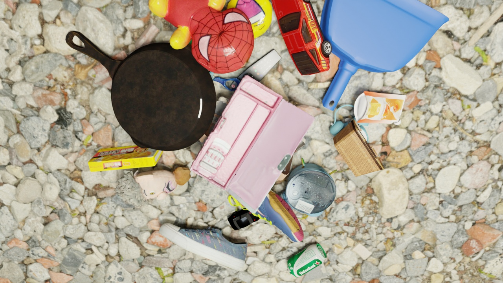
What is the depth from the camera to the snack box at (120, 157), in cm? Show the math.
Edge pixels: (88, 161), (161, 155)
Actual size parallel to the image plane ≈ 16.9 cm
Size in pixels = √((161 − 88)² + (161 − 155)²) = 73 px
Focal length ≈ 360 px
Distance from the camera = focal length × actual size / size in pixels = 360 × 16.9 / 73 = 83.3 cm
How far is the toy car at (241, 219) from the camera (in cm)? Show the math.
Edge pixels: (233, 229), (258, 216)
Actual size parallel to the image plane ≈ 6.9 cm
Size in pixels = √((258 − 233)² + (229 − 216)²) = 28 px
Distance from the camera = focal length × actual size / size in pixels = 360 × 6.9 / 28 = 88.7 cm
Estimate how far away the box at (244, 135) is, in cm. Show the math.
Edge pixels: (276, 94), (222, 187)
Actual size parallel to the image plane ≈ 23.9 cm
Size in pixels = √((276 − 222)² + (187 − 94)²) = 108 px
Distance from the camera = focal length × actual size / size in pixels = 360 × 23.9 / 108 = 79.7 cm
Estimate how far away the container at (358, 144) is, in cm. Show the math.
Edge pixels: (351, 120), (382, 169)
Actual size parallel to the image plane ≈ 12.5 cm
Size in pixels = √((382 − 351)² + (169 − 120)²) = 58 px
Distance from the camera = focal length × actual size / size in pixels = 360 × 12.5 / 58 = 77.6 cm
